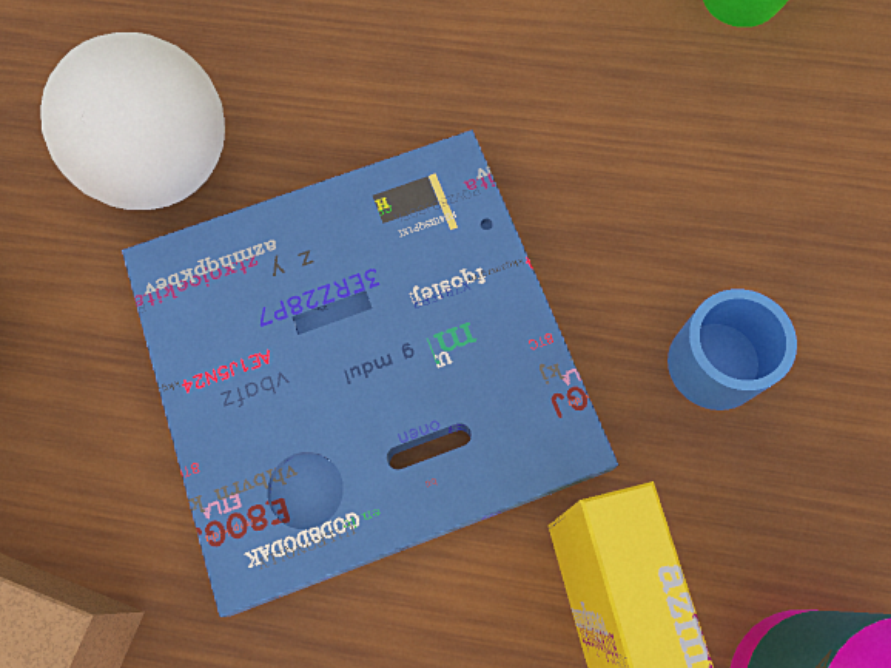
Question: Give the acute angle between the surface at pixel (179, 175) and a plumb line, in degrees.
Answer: 7

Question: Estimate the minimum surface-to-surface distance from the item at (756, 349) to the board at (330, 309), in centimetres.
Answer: 3.0

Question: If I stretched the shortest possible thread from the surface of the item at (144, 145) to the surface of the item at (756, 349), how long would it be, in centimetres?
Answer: 16.0

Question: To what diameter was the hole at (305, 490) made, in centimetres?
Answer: 2.3

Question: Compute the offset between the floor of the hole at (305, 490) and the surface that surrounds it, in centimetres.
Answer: 0.4

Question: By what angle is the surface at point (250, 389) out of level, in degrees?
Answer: 0

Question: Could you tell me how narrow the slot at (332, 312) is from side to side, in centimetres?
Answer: 0.7

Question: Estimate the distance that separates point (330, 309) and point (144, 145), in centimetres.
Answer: 7.6

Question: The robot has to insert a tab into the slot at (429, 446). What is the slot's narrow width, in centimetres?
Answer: 0.7

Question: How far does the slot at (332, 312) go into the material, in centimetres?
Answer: 0.4

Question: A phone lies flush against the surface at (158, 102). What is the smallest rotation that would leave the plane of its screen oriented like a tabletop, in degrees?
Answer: 37

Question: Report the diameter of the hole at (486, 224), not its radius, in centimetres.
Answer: 0.4

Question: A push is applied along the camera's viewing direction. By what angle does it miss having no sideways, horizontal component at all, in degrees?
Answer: 17

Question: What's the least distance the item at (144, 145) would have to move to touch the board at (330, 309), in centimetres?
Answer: 0.9

